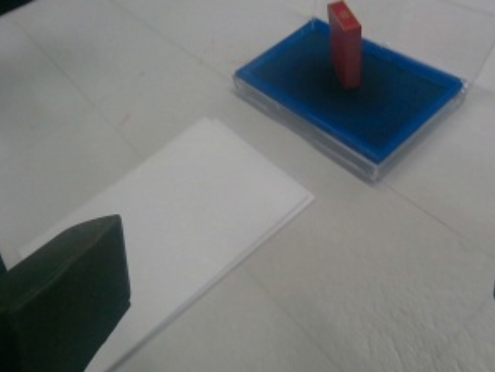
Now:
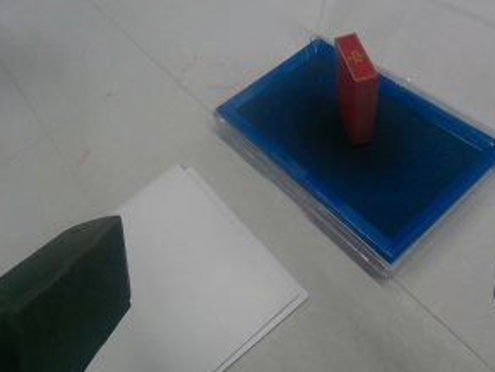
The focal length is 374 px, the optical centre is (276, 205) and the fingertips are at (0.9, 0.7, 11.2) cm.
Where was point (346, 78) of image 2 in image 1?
[337, 32]
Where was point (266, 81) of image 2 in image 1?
[274, 50]
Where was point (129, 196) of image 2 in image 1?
[166, 142]
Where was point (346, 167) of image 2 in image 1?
[341, 104]
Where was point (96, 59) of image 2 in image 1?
[129, 48]
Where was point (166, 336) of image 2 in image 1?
[204, 234]
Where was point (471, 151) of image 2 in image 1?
[436, 87]
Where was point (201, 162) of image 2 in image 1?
[223, 115]
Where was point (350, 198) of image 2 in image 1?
[345, 124]
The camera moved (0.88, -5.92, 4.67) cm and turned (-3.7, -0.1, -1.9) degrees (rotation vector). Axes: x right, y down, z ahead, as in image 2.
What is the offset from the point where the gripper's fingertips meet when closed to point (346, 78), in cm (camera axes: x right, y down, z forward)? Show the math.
Same point in image 1: (337, 32)
Lens distortion: small
With the camera's turn undone = (337, 32) rotated by (3.7, 0.1, 1.9) degrees = (346, 4)
Disparity in y = 4 - 78 = -74 px
Pixels from centre = 4 - 205 = -201 px
Depth = (focal length * move down - pixels from centre * move ahead) / disparity = (374 * (-5.92) - (-201) * 4.67) / (-74) = (-2214.08 - (-938.67)) / (-74) = -1275.41 / (-74) = 17.2 cm
Right of the camera = (x - centre x) * depth / focal length = (346 - 276) * 17.2 / 374 = 3.2 cm
Down from the camera = (y - centre y) * depth / focal length = (78 - 205) * 17.2 / 374 = -5.8 cm
Offset = (right, down, depth) - fingertips = (3.2, -5.8, 17.2) - (0.9, 0.7, 11.2) = (2.3, -6.5, 6.0) cm
Between the fingers? no
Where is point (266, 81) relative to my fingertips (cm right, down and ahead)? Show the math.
Same point in image 1: (274, 50)
Lens distortion: small
With the camera's turn undone = (274, 50) rotated by (3.7, 0.1, 1.9) degrees = (280, 21)
Disparity in y = 21 - 81 = -60 px
Pixels from centre = 21 - 205 = -184 px
Depth = (focal length * move down - pixels from centre * move ahead) / disparity = (374 * (-5.92) - (-184) * 4.67) / (-60) = (-2214.08 - (-859.28)) / (-60) = -1354.8 / (-60) = 22.6 cm
Right of the camera = (x - centre x) * depth / focal length = (266 - 276) * 22.6 / 374 = -0.6 cm
Down from the camera = (y - centre y) * depth / focal length = (81 - 205) * 22.6 / 374 = -7.5 cm
Offset = (right, down, depth) - fingertips = (-0.6, -7.5, 22.6) - (0.9, 0.7, 11.2) = (-1.5, -8.2, 11.4) cm
Between the fingers? no
